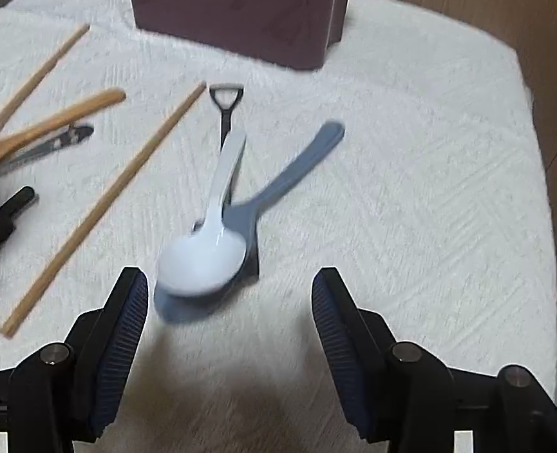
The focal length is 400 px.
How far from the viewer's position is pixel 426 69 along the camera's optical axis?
29.7 cm

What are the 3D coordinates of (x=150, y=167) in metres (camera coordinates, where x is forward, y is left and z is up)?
(0.218, 0.074, 0.033)

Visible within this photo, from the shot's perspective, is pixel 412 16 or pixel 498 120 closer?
pixel 498 120

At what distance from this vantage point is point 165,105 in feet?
0.819

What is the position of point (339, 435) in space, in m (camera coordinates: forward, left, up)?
(0.145, -0.027, -0.086)

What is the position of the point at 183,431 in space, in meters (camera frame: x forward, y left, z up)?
(0.141, 0.035, -0.083)

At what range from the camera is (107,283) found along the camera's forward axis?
0.573ft

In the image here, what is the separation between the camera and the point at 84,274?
0.175 meters

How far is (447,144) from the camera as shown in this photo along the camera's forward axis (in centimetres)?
24.6

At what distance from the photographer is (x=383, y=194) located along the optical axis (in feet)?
0.715

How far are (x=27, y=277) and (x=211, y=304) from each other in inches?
3.75

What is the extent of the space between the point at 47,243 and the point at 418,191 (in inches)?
8.17

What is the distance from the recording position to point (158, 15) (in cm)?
28.8

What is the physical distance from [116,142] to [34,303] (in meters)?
0.114

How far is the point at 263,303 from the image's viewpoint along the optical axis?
0.581 ft

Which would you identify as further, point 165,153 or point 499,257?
point 165,153

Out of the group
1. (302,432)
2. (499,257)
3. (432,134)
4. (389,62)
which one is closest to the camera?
(302,432)

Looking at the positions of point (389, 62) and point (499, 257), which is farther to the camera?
point (389, 62)

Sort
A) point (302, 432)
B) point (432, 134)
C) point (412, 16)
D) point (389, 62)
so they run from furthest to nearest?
point (412, 16), point (389, 62), point (432, 134), point (302, 432)

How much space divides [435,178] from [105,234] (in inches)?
7.53

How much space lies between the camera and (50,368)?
6.8cm

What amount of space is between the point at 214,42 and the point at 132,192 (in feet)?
0.507

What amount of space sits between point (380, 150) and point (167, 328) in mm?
162
